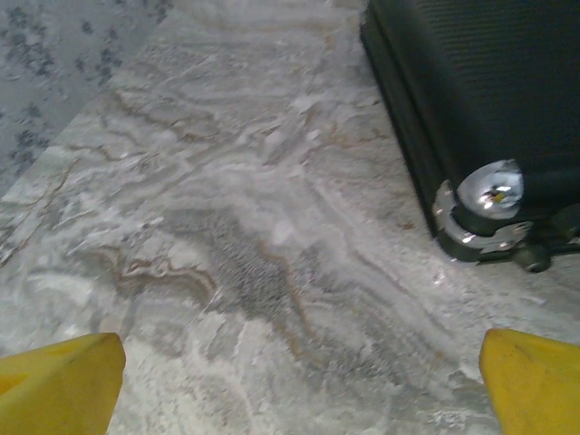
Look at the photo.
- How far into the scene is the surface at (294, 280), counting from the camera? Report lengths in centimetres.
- Around 17.4 centimetres.
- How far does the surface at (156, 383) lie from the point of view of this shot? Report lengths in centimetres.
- It's about 15.1 centimetres away.
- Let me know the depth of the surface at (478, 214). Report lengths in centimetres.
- Roughly 12.8 centimetres.
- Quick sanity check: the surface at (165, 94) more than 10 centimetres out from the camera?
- yes
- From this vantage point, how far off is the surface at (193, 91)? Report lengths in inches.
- 10.5 inches from the camera.
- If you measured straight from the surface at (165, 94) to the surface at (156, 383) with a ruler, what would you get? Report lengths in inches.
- Around 8.0 inches, point to point.
